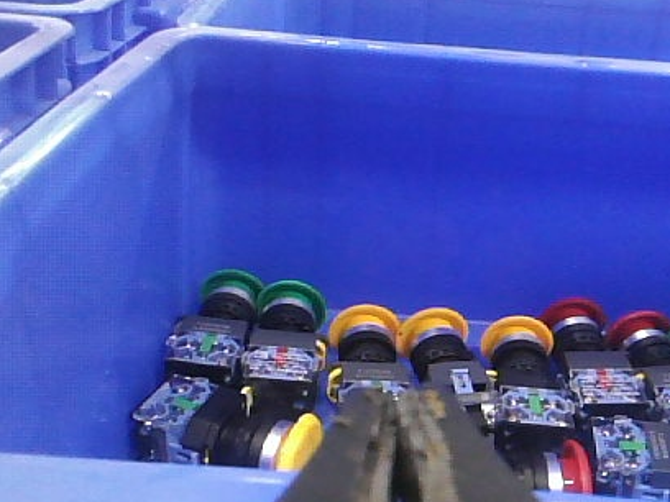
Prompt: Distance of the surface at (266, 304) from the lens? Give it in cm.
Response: 44 cm

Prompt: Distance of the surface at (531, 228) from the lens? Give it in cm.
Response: 44 cm

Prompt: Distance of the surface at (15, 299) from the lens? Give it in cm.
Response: 25 cm

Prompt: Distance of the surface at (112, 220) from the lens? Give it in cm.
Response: 32 cm

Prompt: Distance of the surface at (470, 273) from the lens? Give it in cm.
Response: 45 cm

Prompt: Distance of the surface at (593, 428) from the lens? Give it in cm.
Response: 36 cm

